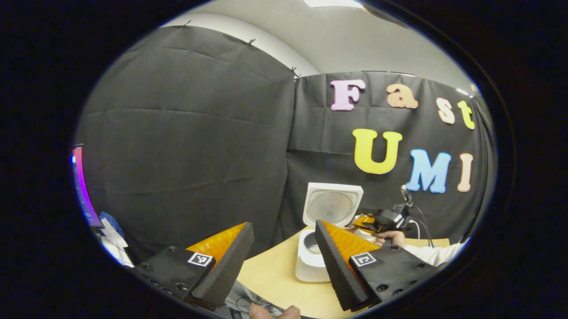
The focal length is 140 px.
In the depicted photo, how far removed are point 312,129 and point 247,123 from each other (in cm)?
54.7

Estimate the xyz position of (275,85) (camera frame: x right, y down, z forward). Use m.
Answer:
(-0.080, -0.767, 1.065)

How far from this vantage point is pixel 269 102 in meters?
1.030

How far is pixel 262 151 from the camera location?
101.9cm

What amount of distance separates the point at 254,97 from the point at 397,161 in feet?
3.727

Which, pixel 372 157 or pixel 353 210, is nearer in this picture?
pixel 353 210

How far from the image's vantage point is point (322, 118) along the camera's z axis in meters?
1.103

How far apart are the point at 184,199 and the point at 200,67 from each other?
85.0 cm

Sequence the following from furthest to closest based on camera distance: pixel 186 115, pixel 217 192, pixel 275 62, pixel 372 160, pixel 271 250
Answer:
pixel 275 62 → pixel 372 160 → pixel 217 192 → pixel 271 250 → pixel 186 115

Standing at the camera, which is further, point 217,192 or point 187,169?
point 217,192

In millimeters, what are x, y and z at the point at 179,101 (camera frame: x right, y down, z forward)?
(-532, -354, 504)

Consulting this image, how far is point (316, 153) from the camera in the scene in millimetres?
1105

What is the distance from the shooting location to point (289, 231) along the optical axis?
1.207m

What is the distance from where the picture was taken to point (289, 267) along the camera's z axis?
1.582ft

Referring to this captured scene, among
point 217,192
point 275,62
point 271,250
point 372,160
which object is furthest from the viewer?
point 275,62

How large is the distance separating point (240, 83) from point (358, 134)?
3.024ft

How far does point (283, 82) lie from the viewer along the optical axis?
3.756 ft

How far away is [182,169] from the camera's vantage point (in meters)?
0.578

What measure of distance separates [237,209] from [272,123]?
2.529 ft

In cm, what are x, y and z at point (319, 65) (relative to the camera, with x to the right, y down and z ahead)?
(78.3, -248.6, 242.0)

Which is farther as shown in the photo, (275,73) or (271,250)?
(275,73)

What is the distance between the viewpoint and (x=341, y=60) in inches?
78.65

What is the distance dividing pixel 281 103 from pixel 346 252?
125.8 centimetres
